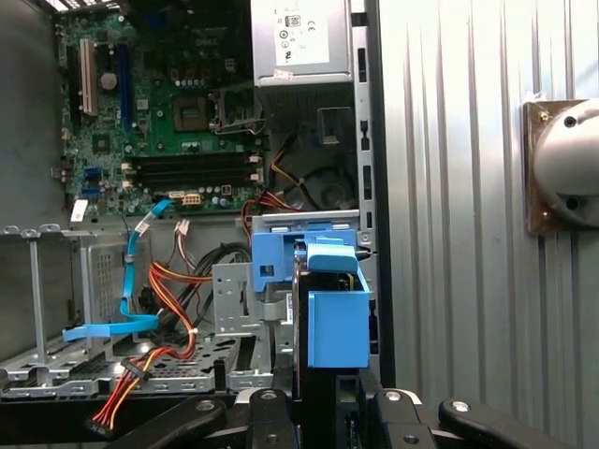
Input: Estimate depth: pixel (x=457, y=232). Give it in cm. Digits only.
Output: 45.8
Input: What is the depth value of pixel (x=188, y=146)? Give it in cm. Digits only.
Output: 44.0
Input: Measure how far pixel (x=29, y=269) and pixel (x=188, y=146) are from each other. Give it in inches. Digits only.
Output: 8.5
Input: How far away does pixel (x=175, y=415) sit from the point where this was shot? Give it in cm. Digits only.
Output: 9.8
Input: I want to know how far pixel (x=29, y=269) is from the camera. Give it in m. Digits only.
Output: 0.386
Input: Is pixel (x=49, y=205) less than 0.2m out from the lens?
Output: no
